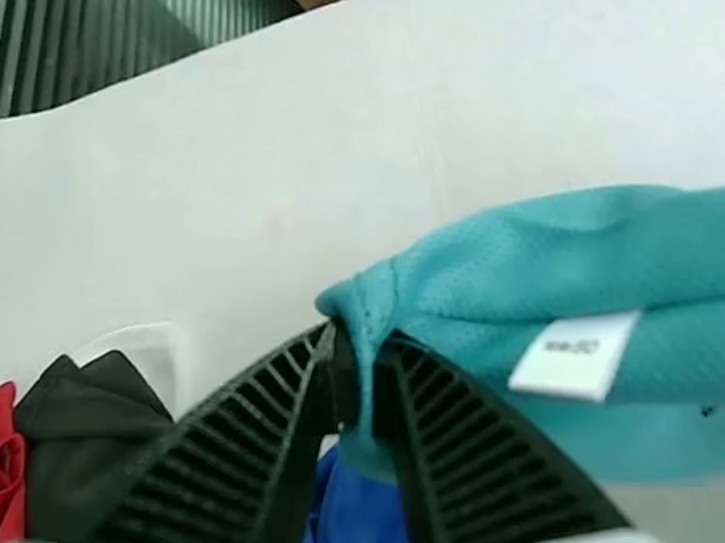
[request] Estimate the real-world distance between the spot at [507, 314] and the black shirt near [91, 408]. Measure in inches.
[reply] The black shirt near [91, 408] lies at a distance from the spot at [507, 314] of about 11.8 in.
[request] Which is nearer to us in this shot, the spot at [507, 314] or the spot at [0, 457]?
[reply] Of the spot at [507, 314] and the spot at [0, 457], the camera is closer to the spot at [507, 314].
[request] Are the camera and the black shirt near [91, 408] separated by more than 6 in? (yes/no)
[reply] Yes.
[request] how far away is the spot at [78, 343] from the camera in this shot
Measure in inches.
[reply] The camera is separated from the spot at [78, 343] by 20.0 in.
[request] I need to know which is nearer the camera, the spot at [195, 5] or the spot at [351, 101].
[reply] Of the spot at [195, 5] and the spot at [351, 101], the lower depth value goes to the spot at [351, 101].
